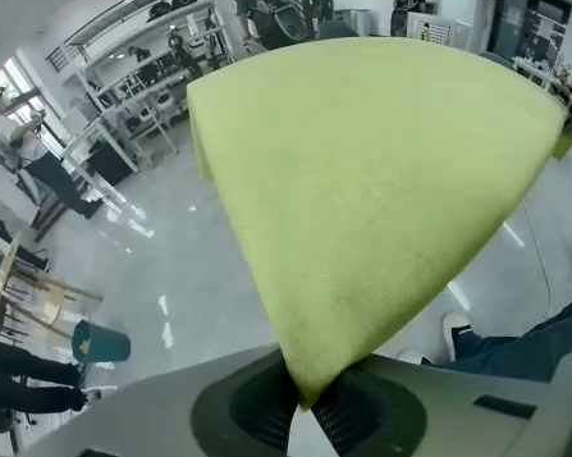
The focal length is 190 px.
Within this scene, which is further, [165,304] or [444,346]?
[165,304]

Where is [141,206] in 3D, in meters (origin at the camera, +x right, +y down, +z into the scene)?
(-1.522, -0.254, 1.828)

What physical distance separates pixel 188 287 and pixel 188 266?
15.4cm

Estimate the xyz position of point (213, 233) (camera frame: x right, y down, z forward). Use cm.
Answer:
(-53.0, 3.2, 138.2)

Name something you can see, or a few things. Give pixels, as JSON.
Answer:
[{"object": "cloth", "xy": [376, 167]}]

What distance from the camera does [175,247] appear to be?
4.577ft

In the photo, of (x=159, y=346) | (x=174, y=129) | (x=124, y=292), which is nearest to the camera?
(x=159, y=346)

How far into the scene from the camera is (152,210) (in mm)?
1731

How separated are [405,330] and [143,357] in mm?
1569

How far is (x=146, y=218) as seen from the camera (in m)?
1.693

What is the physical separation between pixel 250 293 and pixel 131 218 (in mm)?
1651

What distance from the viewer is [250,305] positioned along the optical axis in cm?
103.6

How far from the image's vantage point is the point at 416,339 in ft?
2.374

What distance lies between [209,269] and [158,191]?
1271mm

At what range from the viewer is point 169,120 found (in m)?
2.887

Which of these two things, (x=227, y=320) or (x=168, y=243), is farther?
(x=168, y=243)

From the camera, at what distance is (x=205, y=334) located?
988 millimetres

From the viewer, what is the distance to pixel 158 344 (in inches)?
39.43
